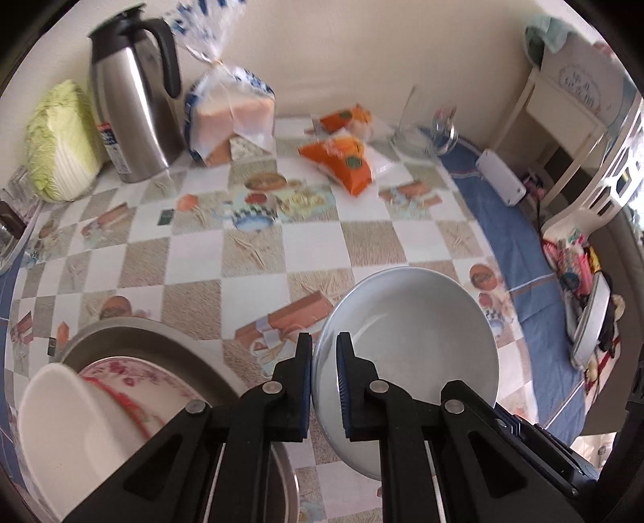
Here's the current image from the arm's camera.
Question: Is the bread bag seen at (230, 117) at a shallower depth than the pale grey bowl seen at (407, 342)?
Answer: no

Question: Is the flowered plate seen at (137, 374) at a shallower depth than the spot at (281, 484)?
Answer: no

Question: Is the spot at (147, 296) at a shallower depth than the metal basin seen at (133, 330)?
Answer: no

